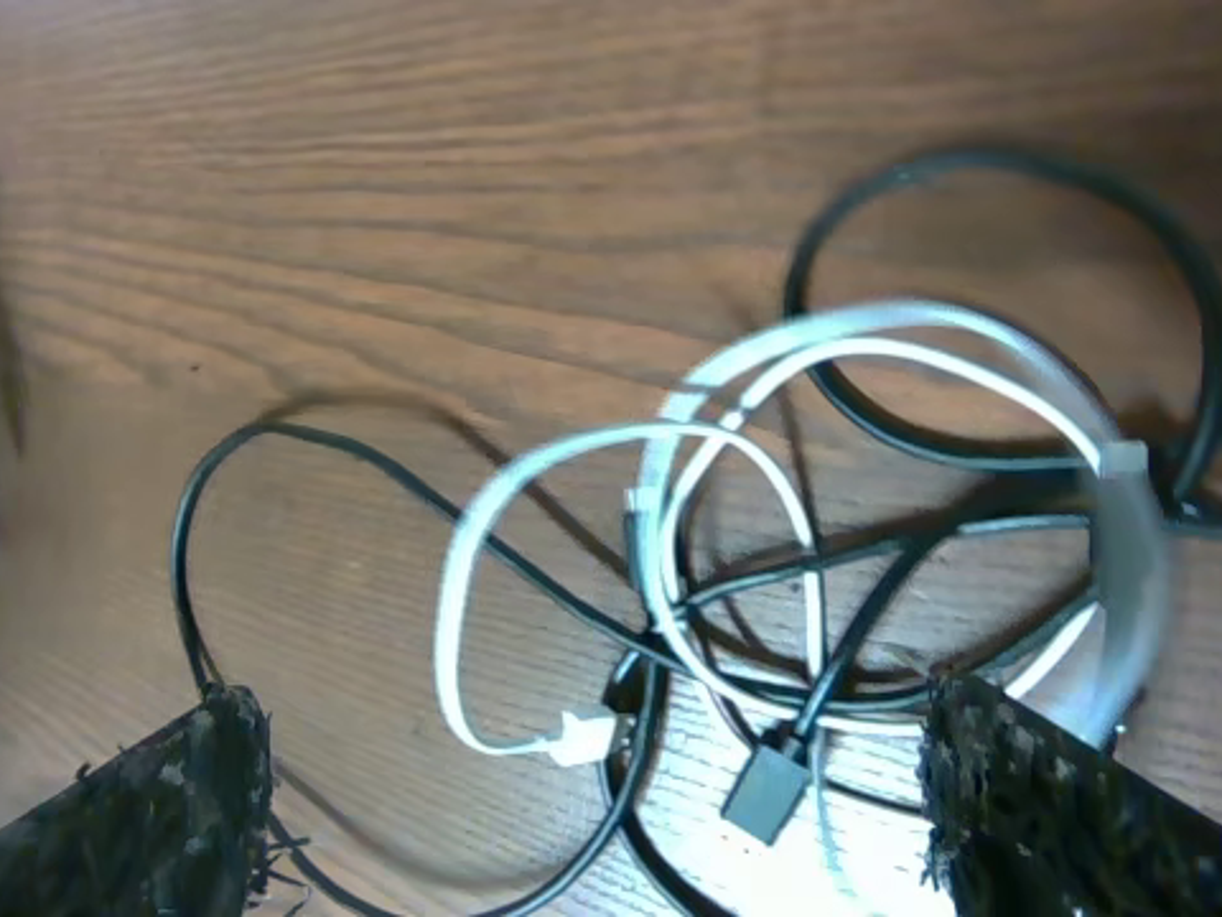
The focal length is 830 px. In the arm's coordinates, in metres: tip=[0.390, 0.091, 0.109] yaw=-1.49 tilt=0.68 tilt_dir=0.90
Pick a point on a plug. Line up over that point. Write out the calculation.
Plug: at (772, 785)
Going straight down, the gripper lands at: (836, 608)
Error right in the picture ≈ -0.015 m
Error up in the picture ≈ -0.045 m
Picture right, in the arm's axes = (cos(yaw), sin(yaw)) = (cos(-1.49), sin(-1.49)) = (0.081, -0.997)
Picture up, in the arm's axes = (-sin(yaw), cos(yaw)) = (0.997, 0.081)
Move = error right * picture right + error up * picture up = -0.015 * (0.081, -0.997) + (-0.045) * (0.997, 0.081) = (-0.046, 0.011) m
Target = tip + move = (0.390, 0.091) + (-0.046, 0.011) = (0.344, 0.102) m
Length of the move = sqrt((-0.046)^2 + 0.011^2) = 0.047 m
Lined up already (within 0.02 m)? 0.047 >= 0.02, so no
